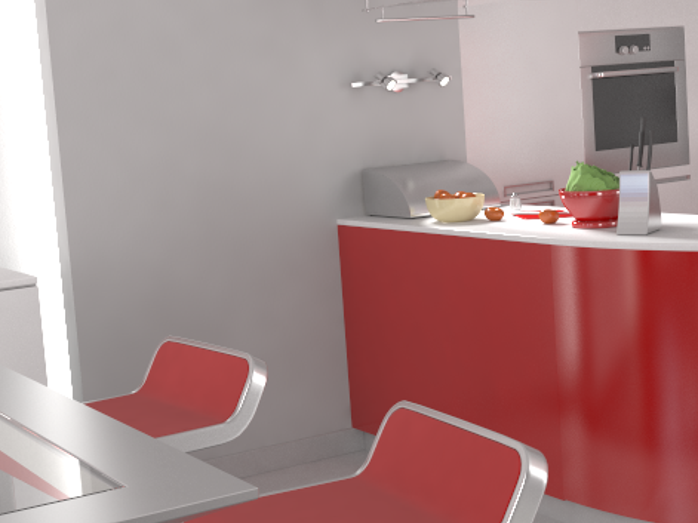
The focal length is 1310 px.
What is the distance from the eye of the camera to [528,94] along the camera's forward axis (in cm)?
529

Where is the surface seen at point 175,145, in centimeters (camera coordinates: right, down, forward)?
(-60, -40, 451)

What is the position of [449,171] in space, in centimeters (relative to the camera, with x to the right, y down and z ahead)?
(37, -34, 489)

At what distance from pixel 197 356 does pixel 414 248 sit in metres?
1.86

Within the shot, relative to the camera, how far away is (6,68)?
4386mm

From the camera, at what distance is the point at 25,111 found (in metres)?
4.43

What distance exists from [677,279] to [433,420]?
173cm

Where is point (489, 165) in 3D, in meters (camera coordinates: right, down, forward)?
(0.56, -0.38, 5.22)

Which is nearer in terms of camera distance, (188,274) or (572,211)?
(572,211)

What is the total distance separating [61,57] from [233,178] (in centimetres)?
75

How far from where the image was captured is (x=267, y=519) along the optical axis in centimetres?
190

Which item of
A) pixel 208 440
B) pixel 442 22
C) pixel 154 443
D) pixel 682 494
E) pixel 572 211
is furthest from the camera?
pixel 442 22

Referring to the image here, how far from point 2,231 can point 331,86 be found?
1.30 metres

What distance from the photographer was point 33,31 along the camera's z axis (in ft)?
14.5

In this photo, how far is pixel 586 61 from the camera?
5442mm

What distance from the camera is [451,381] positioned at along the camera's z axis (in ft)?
14.3

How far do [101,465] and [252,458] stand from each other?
349cm

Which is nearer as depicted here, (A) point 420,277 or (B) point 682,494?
(B) point 682,494

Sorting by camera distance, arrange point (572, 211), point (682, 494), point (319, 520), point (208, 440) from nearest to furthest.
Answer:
point (319, 520) < point (208, 440) < point (682, 494) < point (572, 211)

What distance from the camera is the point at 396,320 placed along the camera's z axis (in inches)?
181

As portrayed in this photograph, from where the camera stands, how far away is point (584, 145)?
5.47 m

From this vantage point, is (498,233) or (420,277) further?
(420,277)

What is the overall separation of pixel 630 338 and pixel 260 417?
1590 mm
